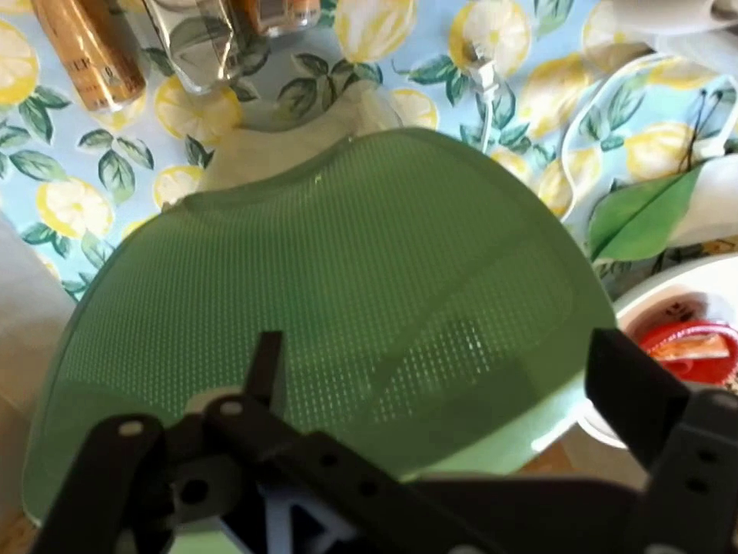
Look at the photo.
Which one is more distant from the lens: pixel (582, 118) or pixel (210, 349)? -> pixel (582, 118)
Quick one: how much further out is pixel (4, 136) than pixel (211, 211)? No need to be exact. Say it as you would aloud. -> nine inches
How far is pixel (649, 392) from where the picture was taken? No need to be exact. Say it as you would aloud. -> five inches
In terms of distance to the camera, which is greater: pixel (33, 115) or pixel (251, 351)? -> pixel (33, 115)
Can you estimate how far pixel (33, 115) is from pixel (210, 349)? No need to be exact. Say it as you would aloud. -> seventeen inches
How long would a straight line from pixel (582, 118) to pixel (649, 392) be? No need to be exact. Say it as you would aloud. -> twenty-one inches
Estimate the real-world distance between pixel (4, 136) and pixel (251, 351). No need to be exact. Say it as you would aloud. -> eighteen inches
